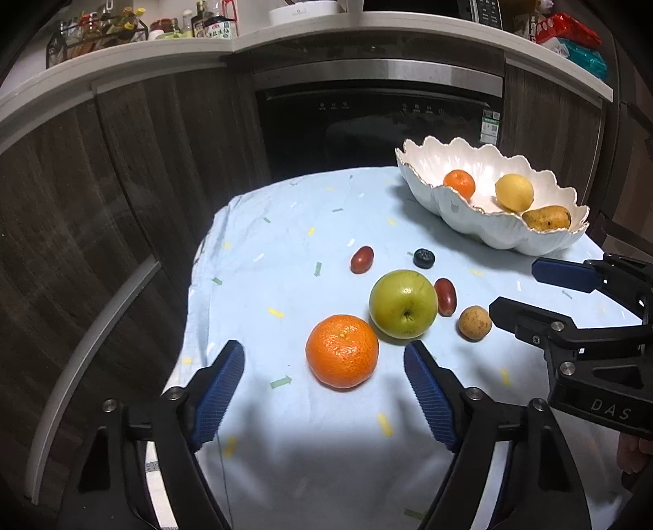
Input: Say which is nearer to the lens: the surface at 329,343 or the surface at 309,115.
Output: the surface at 329,343
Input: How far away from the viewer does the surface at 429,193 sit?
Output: 0.233 m
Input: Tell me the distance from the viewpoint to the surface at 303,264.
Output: 0.238 m
